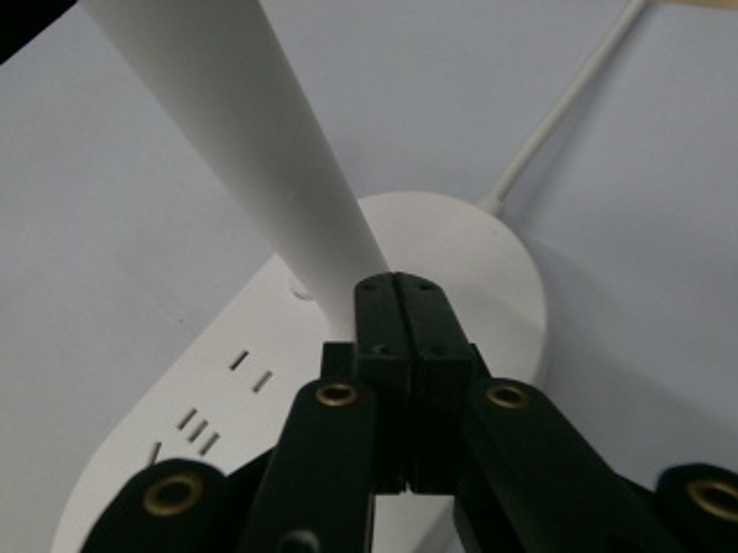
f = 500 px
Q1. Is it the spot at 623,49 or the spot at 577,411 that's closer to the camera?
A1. the spot at 577,411

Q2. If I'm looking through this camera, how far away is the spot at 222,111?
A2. Depth: 7.8 centimetres.

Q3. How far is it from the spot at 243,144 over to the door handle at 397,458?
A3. No door handle in view, so I can't say.

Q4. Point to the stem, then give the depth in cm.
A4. 236,127, 8.1 centimetres

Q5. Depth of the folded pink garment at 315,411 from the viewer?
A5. This image doesn't seem to have a folded pink garment in it.

